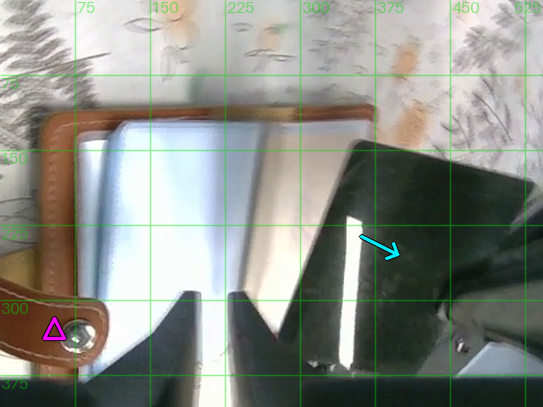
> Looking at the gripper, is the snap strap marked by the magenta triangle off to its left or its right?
Left
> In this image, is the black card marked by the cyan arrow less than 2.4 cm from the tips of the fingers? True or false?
False
